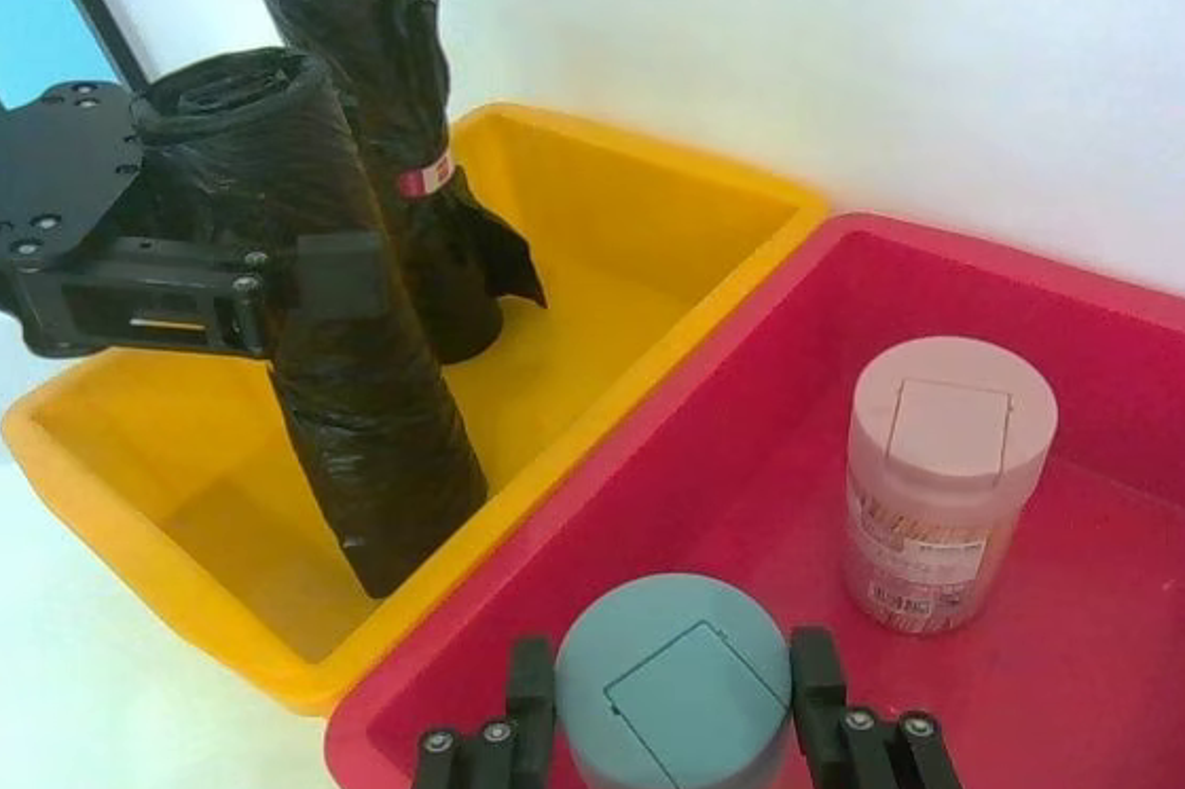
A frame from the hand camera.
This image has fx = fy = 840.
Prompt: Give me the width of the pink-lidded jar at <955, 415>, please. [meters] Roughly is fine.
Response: 0.05

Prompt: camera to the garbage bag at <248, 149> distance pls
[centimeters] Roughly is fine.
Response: 19

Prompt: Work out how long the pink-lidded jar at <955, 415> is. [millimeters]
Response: 88

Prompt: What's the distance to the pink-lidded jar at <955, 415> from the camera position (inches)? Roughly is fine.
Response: 8

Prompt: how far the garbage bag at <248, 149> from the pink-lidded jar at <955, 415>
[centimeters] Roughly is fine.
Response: 18

